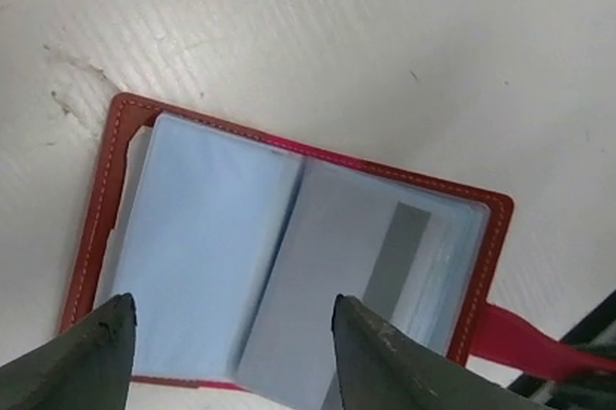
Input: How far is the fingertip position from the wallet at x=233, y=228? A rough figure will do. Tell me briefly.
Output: approx 3 in
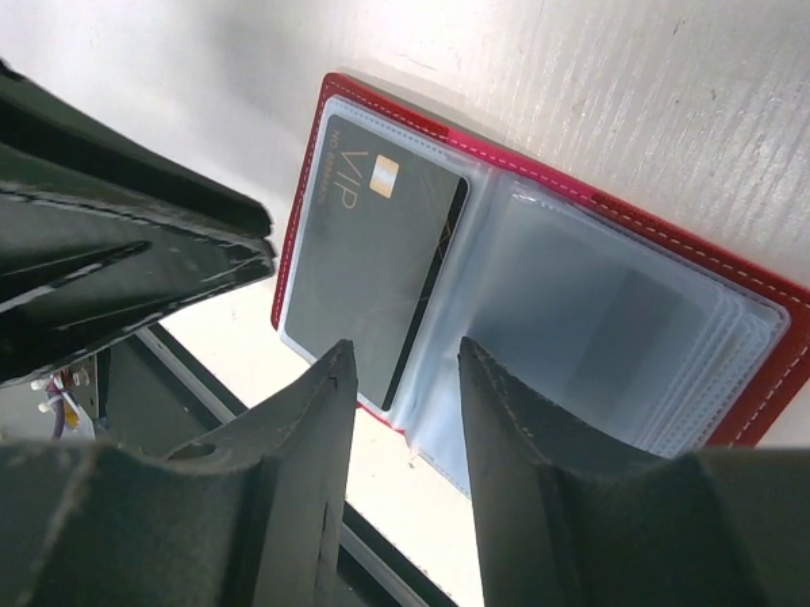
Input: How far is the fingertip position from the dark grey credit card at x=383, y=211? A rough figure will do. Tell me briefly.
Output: approx 2 in
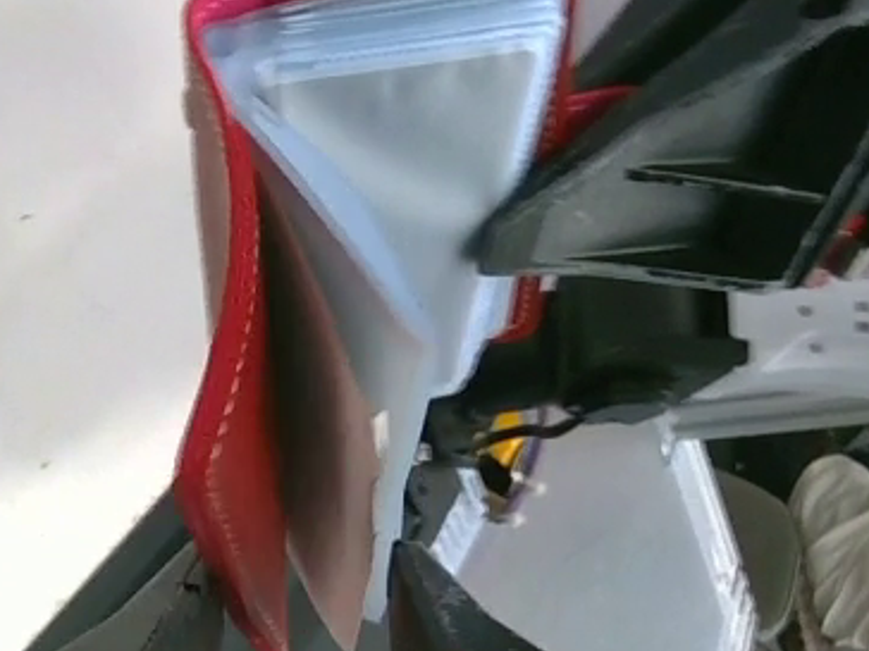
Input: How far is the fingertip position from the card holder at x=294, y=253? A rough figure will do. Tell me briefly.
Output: approx 2 in
